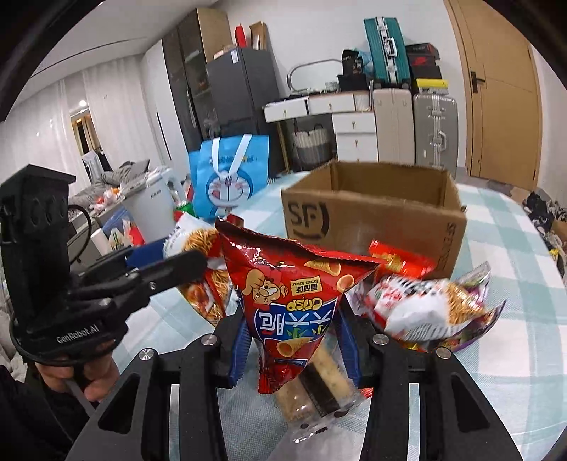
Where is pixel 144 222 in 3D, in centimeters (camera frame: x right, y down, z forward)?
(-44.3, -6.9, 53.3)

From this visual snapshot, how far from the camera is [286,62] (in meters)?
1.786

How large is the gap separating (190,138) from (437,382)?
341.8cm

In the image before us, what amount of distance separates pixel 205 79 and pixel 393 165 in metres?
2.794

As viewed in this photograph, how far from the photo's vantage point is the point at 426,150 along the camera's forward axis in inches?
52.31

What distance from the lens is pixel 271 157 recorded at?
7.168ft

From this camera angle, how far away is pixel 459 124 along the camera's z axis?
139.5cm

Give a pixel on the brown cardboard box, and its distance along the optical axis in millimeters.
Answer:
[376,213], 186 millimeters

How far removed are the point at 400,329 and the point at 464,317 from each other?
5.8cm

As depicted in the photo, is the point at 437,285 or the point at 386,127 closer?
the point at 437,285

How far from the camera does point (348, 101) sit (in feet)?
4.730

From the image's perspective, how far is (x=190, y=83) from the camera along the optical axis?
78.83 inches

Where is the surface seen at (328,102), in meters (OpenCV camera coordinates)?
(0.290, -1.190, 1.519)

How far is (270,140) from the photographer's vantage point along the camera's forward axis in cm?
210.8

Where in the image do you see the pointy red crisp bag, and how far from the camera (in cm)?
(294, 294), 9.4 cm

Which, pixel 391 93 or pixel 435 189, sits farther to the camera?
pixel 391 93

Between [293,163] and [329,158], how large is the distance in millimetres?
476

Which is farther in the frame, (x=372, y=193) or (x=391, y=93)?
(x=391, y=93)

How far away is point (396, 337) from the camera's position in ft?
0.396
